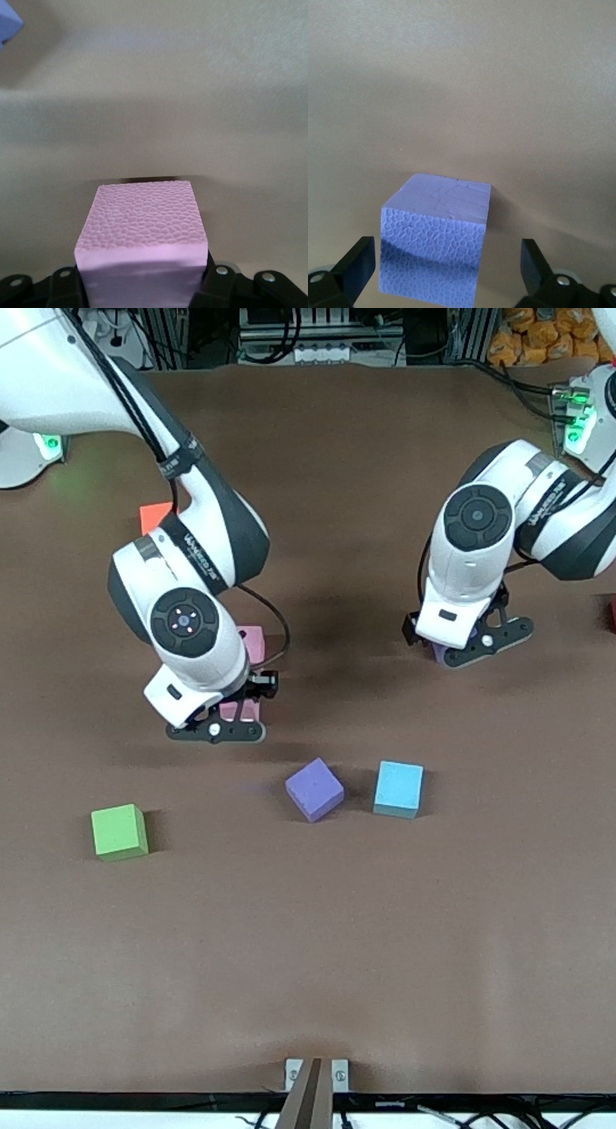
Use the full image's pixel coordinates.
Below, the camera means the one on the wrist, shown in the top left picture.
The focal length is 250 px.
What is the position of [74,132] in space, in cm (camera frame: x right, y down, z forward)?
(-5.4, -1.5, 17.3)

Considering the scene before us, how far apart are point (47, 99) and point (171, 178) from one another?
99 millimetres

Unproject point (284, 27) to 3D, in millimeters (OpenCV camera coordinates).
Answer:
(79, -77, 146)

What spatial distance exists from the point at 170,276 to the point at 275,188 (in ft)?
0.356

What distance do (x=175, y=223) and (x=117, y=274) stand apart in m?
0.034

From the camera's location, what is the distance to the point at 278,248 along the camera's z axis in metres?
0.188

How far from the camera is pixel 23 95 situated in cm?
16.9

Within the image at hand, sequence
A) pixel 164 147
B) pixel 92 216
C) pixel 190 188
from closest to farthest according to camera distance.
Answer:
1. pixel 92 216
2. pixel 190 188
3. pixel 164 147

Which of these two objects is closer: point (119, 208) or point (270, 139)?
point (119, 208)

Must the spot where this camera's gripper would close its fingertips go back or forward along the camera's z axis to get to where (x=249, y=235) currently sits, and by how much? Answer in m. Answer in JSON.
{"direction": "forward", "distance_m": 0.023}

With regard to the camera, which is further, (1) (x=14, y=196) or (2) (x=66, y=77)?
(1) (x=14, y=196)

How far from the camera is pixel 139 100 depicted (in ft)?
0.537

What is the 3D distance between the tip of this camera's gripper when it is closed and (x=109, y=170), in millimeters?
58

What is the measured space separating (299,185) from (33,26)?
20.7 cm

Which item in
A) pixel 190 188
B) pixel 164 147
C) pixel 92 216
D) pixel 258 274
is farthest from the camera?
pixel 164 147

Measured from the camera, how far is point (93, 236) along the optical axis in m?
0.111

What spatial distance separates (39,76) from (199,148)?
0.379ft

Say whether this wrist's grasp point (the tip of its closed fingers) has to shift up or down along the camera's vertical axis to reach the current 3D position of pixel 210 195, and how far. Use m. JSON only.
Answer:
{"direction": "up", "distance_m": 0.030}

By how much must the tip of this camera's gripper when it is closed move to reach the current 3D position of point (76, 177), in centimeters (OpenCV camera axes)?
(-5.3, -4.4, 1.8)

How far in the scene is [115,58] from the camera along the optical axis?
15.8cm

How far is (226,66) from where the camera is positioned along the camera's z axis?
0.506 feet

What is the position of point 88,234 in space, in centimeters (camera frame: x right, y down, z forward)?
(-2.9, 3.6, 11.3)

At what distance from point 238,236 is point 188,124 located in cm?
9.6

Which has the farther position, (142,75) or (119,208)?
(142,75)

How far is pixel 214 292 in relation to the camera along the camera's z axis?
92 millimetres

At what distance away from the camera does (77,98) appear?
16.6 centimetres

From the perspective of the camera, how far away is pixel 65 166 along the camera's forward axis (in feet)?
0.591
